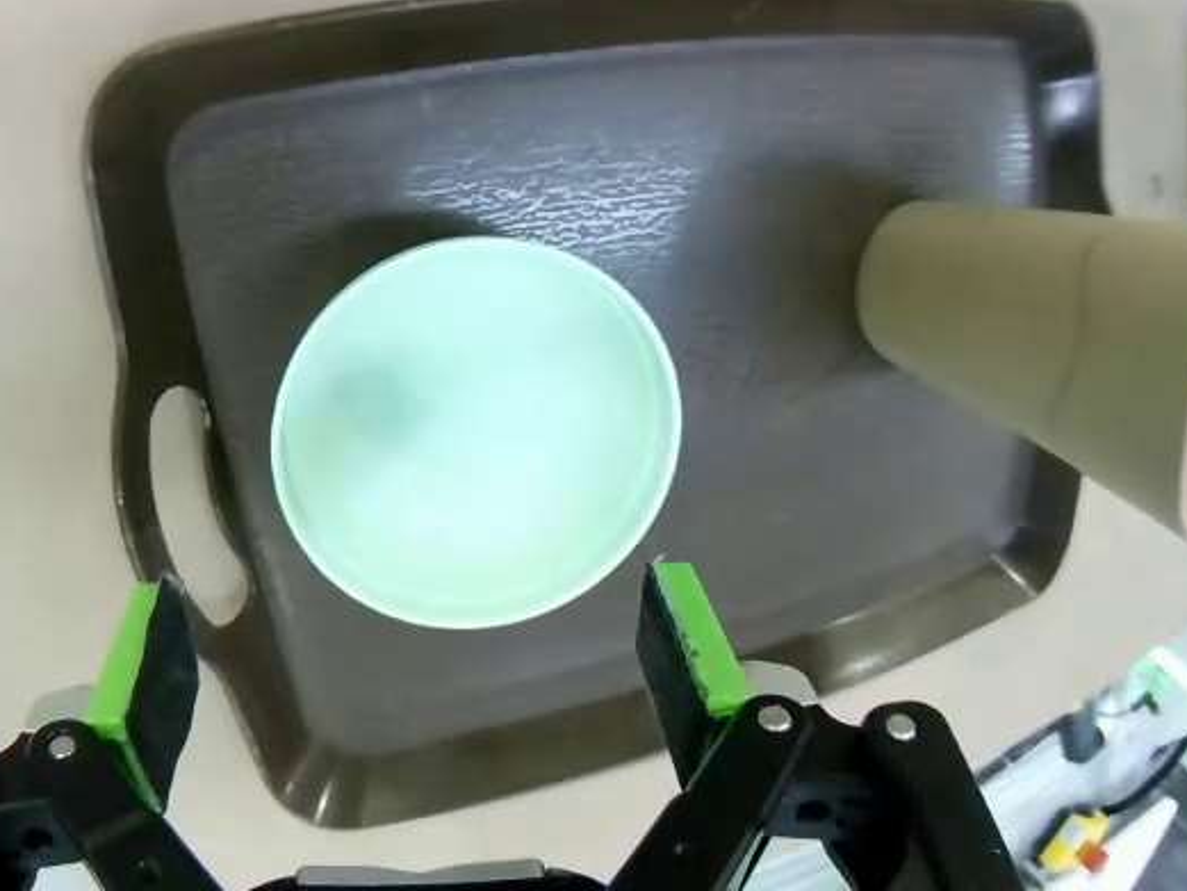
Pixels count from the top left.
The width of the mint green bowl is 115mm.
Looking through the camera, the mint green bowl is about 263mm away.
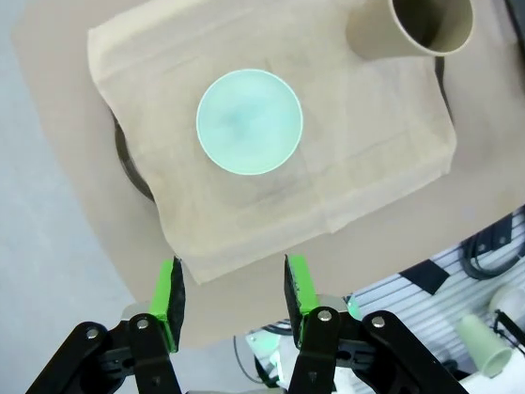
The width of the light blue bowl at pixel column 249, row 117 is 115mm.
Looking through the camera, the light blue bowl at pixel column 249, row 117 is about 373mm away.
